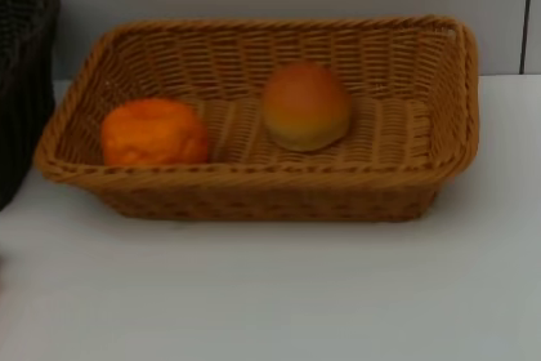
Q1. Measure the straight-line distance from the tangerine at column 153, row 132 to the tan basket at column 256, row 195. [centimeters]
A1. 8.0

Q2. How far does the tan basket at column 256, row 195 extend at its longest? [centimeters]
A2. 29.0

